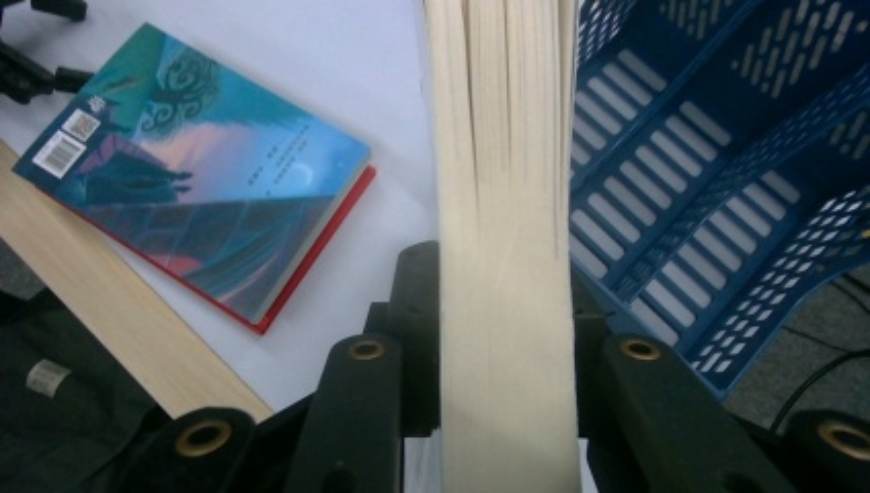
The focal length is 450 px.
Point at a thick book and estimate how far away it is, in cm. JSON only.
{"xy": [191, 163], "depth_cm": 36.3}
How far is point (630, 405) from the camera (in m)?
0.060
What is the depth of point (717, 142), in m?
0.431
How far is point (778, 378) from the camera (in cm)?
100.8
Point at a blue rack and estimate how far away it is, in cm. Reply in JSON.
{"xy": [721, 153], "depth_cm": 42.8}
